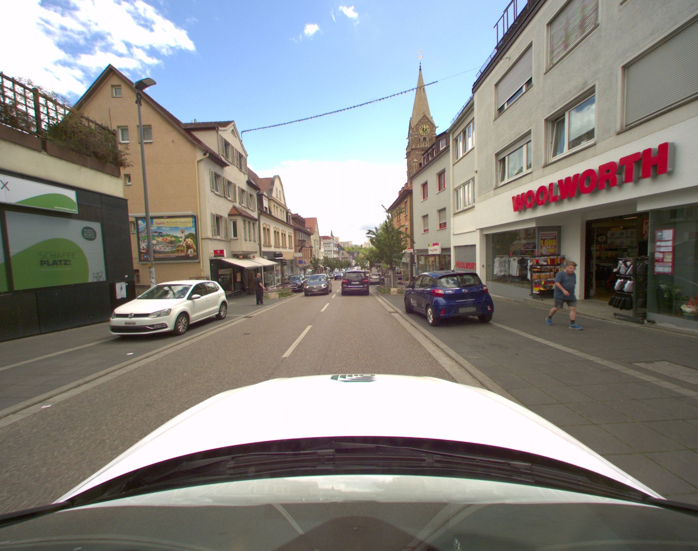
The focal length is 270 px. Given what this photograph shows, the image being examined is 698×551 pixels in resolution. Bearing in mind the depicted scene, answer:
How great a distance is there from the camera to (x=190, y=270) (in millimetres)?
17207

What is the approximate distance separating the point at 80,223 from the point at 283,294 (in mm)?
11691

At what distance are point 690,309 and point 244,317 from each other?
1188cm

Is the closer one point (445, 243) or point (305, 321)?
point (305, 321)

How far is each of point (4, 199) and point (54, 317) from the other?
334 centimetres

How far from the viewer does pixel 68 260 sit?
334 inches

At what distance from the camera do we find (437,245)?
65.4ft

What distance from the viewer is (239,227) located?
20176 mm

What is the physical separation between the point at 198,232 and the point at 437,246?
16190 millimetres

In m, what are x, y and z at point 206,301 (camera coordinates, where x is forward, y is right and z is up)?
(8.82, -4.63, -0.82)

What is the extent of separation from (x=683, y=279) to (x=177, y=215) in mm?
21350

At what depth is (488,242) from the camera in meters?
13.5

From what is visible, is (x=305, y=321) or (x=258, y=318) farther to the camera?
(x=258, y=318)

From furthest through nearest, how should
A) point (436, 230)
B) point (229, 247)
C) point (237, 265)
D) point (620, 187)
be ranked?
point (436, 230) → point (229, 247) → point (237, 265) → point (620, 187)

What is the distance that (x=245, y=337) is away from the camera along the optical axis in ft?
22.3

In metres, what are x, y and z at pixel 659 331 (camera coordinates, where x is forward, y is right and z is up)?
(5.40, 6.14, -1.10)

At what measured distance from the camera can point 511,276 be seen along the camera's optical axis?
13698mm

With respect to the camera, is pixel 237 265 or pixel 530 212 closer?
pixel 530 212

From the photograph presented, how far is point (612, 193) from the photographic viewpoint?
6.54m

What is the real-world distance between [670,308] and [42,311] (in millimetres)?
16066

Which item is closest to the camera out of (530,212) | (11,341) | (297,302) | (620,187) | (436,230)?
(620,187)

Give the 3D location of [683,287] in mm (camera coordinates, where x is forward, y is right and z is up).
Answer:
(5968, 7334, -250)

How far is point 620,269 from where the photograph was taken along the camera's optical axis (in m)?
6.57
